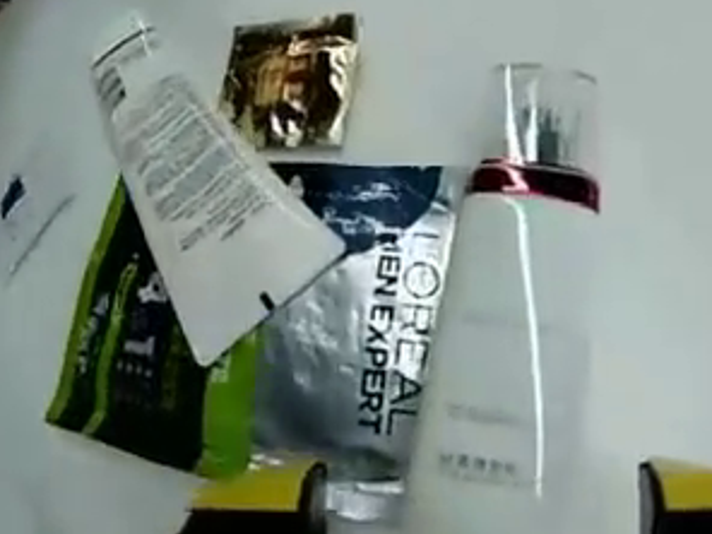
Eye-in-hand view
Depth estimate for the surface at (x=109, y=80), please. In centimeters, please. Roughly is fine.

20

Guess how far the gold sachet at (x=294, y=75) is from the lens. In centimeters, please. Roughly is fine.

20

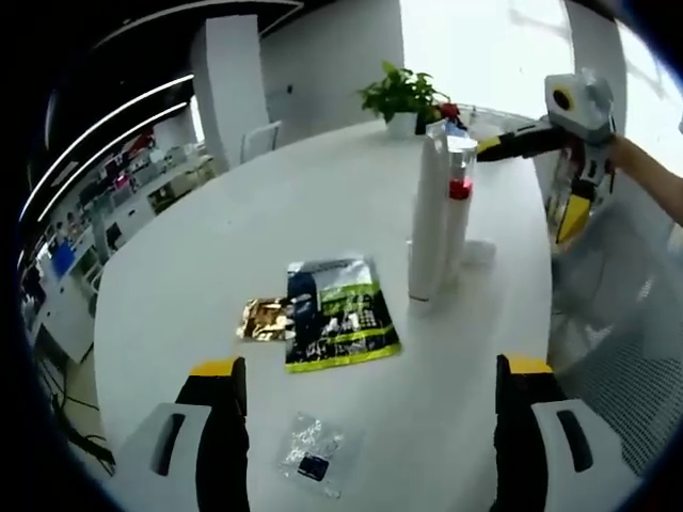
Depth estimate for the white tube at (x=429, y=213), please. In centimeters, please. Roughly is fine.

14

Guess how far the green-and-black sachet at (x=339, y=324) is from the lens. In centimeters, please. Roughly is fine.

23

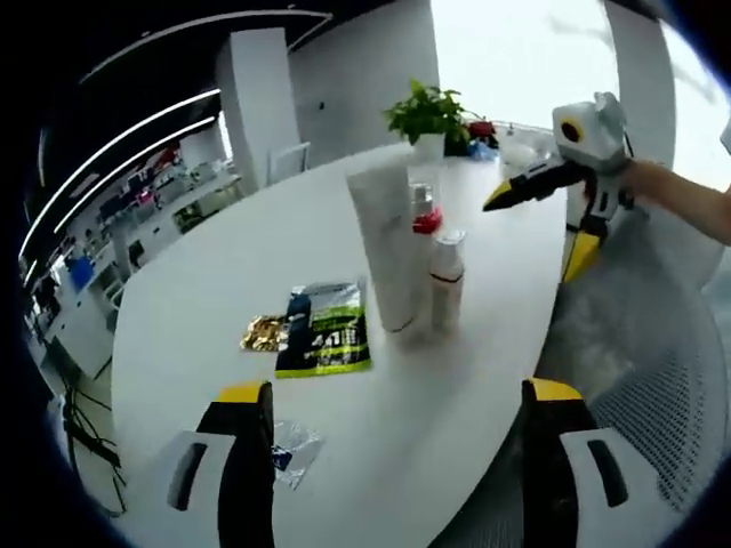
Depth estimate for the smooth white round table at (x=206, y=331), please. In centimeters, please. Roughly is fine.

30

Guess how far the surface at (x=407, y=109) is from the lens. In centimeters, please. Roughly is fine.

85

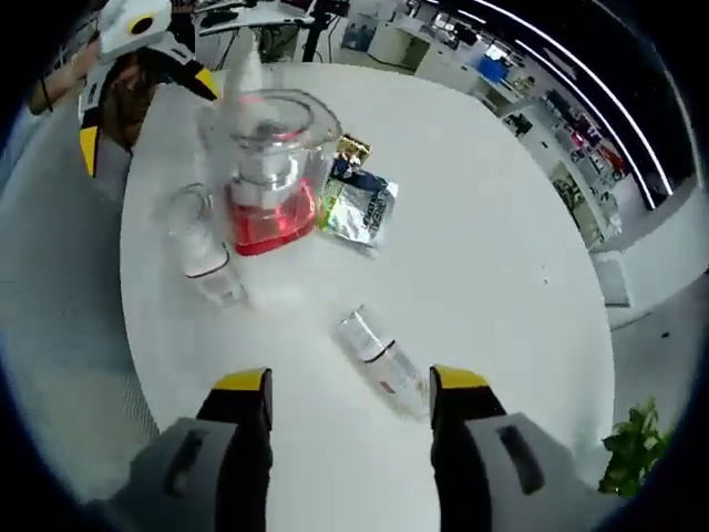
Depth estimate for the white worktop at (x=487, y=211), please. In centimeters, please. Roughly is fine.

34

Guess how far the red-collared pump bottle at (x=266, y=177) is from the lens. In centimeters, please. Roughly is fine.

6

